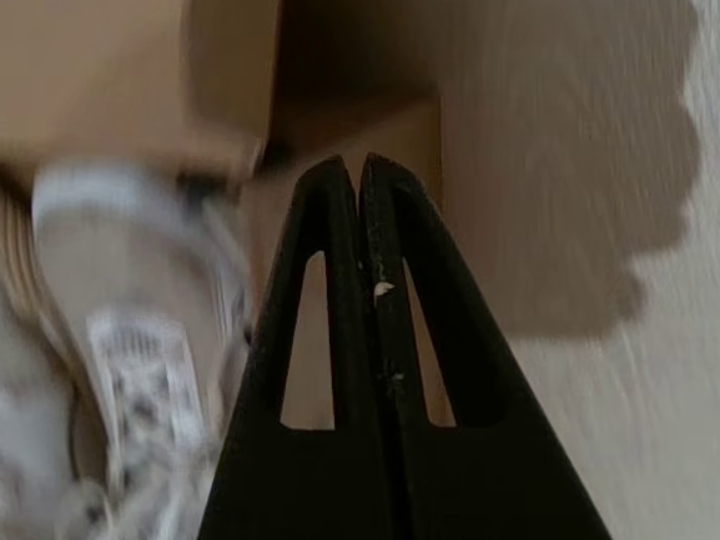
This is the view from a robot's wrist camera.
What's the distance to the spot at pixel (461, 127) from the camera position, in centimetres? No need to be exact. 30 centimetres
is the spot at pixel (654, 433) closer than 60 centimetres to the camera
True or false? true
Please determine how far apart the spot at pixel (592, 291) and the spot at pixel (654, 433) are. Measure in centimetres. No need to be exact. 6 centimetres
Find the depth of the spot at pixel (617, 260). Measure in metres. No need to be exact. 0.30 metres
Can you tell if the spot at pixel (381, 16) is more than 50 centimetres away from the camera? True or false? false
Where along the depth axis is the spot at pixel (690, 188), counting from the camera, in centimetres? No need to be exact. 28 centimetres
